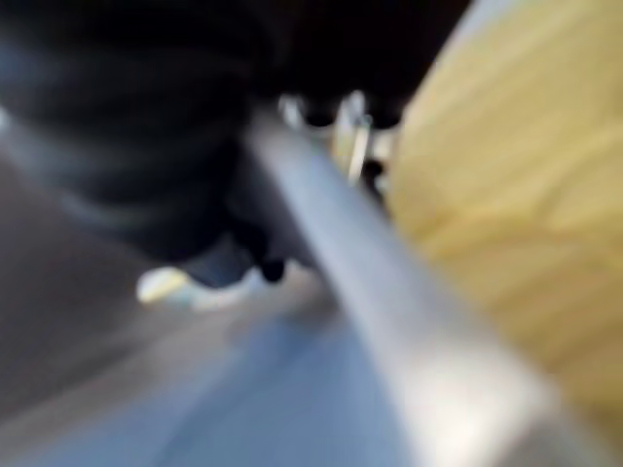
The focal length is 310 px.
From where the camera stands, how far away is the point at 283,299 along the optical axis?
159mm

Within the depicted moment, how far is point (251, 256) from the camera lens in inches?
3.99

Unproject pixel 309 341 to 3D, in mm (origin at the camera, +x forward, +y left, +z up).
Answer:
(133, -5, -40)

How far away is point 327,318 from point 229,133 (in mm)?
97

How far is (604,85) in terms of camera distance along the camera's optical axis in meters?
0.18

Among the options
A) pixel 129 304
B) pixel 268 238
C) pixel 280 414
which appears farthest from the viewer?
pixel 129 304

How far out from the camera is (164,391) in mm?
158

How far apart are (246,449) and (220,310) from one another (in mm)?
72

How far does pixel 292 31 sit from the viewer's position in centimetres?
5.8

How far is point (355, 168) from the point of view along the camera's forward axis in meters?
0.12

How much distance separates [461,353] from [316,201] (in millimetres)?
38

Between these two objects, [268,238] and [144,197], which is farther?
[268,238]

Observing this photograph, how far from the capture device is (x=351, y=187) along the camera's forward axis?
66 millimetres

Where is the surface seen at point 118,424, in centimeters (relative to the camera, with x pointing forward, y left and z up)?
(15.3, 8.9, -8.8)

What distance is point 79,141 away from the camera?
5.1cm

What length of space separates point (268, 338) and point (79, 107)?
119 mm

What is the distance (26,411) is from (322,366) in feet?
0.62

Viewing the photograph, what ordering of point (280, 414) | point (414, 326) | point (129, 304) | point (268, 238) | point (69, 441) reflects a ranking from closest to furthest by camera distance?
point (414, 326) → point (268, 238) → point (280, 414) → point (69, 441) → point (129, 304)

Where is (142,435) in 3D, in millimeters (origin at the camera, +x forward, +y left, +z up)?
(143, 72, -87)

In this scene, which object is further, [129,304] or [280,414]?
[129,304]

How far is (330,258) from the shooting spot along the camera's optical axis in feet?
0.20

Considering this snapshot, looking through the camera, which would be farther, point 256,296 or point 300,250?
point 256,296

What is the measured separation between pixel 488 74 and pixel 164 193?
245 millimetres
